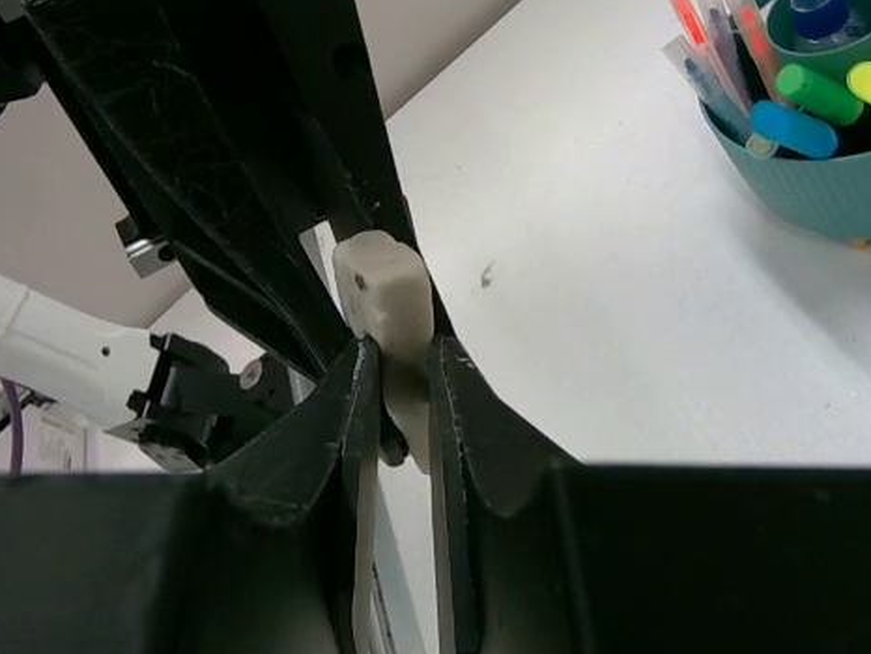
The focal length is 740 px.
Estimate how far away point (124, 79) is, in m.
0.141
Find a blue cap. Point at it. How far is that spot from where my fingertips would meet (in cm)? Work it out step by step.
Where the fingertips would meet: at (403, 352), depth ≈ 14.9 cm
Blue cap: at (785, 126), depth ≈ 32.2 cm
Forward = object depth - fingertip depth = 32.2 - 14.9 = 17.3 cm
Right of the fingertips ≈ 16.9 cm
Down from the fingertips ≈ -7.5 cm
Straight-line distance = sqrt(forward^2 + right^2 + down^2) = sqrt(17.3^2 + 16.9^2 + (-7.5)^2) = 25.3 cm
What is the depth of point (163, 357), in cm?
52.7
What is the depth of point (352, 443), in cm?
9.0
